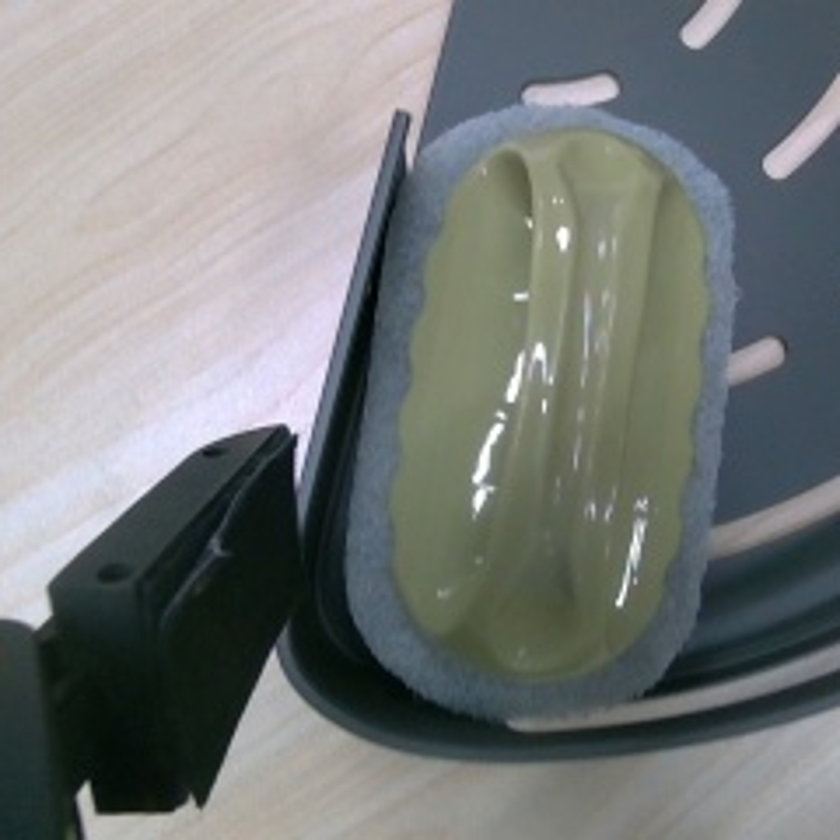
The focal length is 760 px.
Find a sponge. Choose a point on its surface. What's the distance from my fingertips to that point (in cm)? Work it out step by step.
Where the fingertips would meet: at (576, 463), depth ≈ 11.2 cm
Sponge: at (530, 512), depth ≈ 14.5 cm
Forward = object depth − fingertip depth = 14.5 − 11.2 = 3.3 cm
Right of the fingertips ≈ -0.6 cm
Down from the fingertips ≈ 1.1 cm
Distance = √(forward² + right² + down²) = √(3.3² + (-0.6)² + 1.1²) = 3.5 cm
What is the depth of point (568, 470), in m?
0.146
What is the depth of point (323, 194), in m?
0.190
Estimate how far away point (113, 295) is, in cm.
18.5
